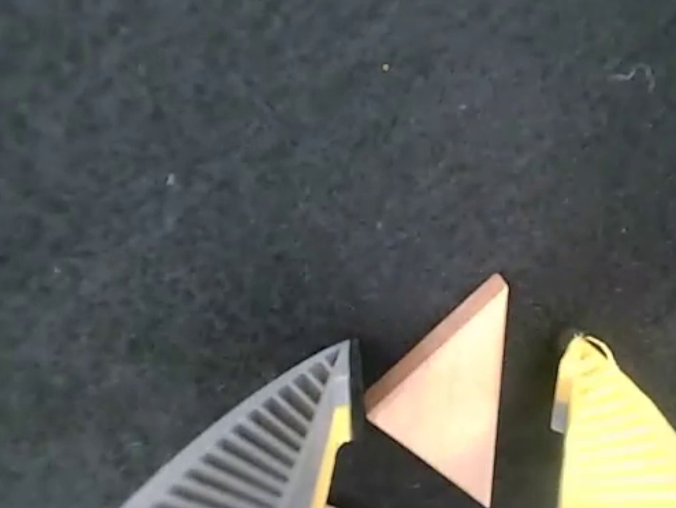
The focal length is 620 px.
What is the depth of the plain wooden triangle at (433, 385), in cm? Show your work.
Actual span ≈ 2.6 cm
Opposite edges: (378, 381), (499, 391)
Apparent span = √((499 − 378)² + (391 − 381)²) = 121 px
Distance from the camera = focal length × actual span / apparent span = 620 × 2.6 / 121 = 13.3 cm
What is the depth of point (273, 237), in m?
0.118
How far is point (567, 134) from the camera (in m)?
0.122
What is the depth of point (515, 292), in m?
0.130
